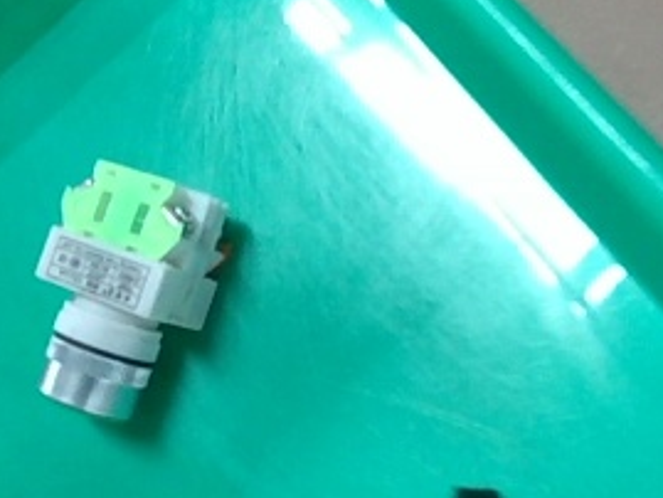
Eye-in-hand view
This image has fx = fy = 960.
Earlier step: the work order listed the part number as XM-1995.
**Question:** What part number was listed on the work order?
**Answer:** The part number on the work order was XM-1995.

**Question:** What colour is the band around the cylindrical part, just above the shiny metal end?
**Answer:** The band is black.

**Question:** Distance of the green tray at (656, 405) from the lens (cm)? A rough figure will do. Leave out the unit.
**Answer:** 22

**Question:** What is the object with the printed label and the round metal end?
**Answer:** It looks like an electrical panel switch or push button with its contact block attached.

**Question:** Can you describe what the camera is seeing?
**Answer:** A small electrical switch-like part lies on its side on a shiny, scratched green surface with a raised edge. Bright light reflects off the surface near that edge. A bit of a dark object shows at the bottom of the view, and a brownish-grey area is visible in the top right corner.

